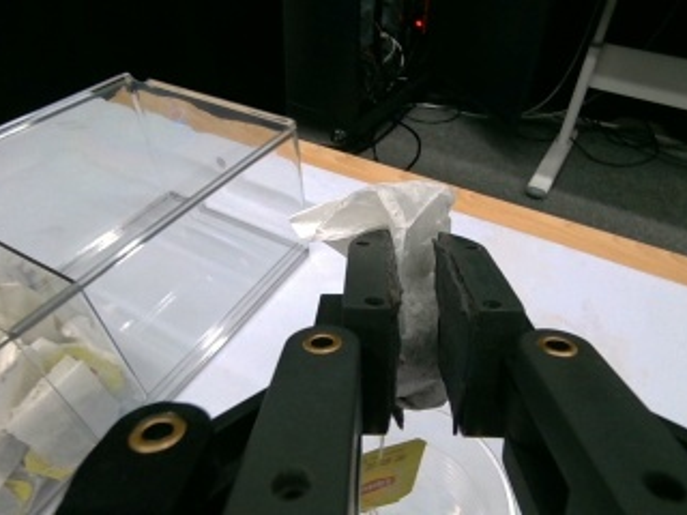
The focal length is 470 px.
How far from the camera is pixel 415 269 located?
108 mm

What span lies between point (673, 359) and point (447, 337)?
0.283 m

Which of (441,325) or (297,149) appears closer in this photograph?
(441,325)

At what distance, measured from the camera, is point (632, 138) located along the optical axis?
1786mm

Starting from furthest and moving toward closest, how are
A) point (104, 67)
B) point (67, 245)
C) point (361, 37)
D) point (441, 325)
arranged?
point (361, 37)
point (104, 67)
point (67, 245)
point (441, 325)

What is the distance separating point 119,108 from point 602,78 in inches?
62.44

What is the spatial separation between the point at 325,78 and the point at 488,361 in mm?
1583

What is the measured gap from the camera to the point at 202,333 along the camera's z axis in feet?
0.950

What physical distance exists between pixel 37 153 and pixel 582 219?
4.806 ft

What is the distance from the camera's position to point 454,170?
1629mm

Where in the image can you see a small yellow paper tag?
[389, 473]

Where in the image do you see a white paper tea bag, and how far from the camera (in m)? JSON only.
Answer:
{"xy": [404, 230], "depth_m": 0.107}

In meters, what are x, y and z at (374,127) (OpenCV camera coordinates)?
(0.120, -0.489, 1.753)

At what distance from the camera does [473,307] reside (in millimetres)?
75

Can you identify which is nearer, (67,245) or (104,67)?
(67,245)

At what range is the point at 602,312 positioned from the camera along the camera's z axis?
0.318 meters

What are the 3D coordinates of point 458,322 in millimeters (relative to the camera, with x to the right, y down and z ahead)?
(20, 11, 81)

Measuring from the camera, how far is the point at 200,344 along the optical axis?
292 millimetres

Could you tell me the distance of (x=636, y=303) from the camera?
0.322 m
